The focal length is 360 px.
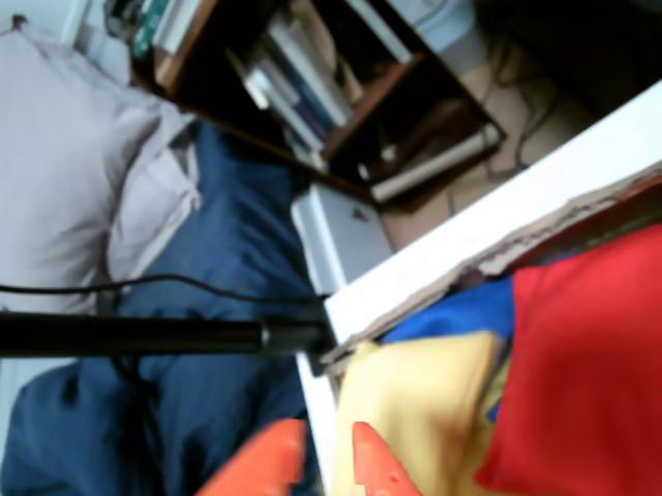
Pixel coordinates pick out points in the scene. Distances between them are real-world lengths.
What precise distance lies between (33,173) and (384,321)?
850mm

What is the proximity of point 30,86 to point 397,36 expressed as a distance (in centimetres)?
74.3

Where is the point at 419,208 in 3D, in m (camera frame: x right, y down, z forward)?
(0.180, -0.090, 0.713)

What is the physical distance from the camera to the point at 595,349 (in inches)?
3.88

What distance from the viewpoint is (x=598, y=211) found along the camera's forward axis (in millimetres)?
114

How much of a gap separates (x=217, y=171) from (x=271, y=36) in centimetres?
23.4

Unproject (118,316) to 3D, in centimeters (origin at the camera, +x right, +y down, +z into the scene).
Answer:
(-12.1, 3.6, 20.8)

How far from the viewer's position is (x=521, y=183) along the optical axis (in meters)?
0.190

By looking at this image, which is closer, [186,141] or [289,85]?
[289,85]

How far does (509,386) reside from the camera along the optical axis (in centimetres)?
10.9

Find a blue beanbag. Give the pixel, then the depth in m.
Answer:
(455, 311), 0.148 m

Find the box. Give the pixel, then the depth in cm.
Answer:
[548,233], 12.2 cm

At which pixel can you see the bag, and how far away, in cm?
(419,414), 13.0 cm

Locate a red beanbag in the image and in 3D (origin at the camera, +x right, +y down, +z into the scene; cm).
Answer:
(579, 383), at (6.8, 3.6, 9.8)

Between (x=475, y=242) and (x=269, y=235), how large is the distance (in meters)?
0.424

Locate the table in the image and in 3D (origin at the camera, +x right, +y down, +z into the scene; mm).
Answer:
(497, 202), at (93, -29, 199)

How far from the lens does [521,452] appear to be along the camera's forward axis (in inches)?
3.86

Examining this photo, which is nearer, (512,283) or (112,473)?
(512,283)

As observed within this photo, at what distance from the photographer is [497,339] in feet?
0.439

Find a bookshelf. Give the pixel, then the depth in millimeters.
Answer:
(322, 93), 515 millimeters

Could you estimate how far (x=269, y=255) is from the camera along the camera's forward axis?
1.853 ft

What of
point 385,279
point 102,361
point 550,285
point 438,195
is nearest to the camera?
point 550,285

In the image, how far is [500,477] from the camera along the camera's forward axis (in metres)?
0.100
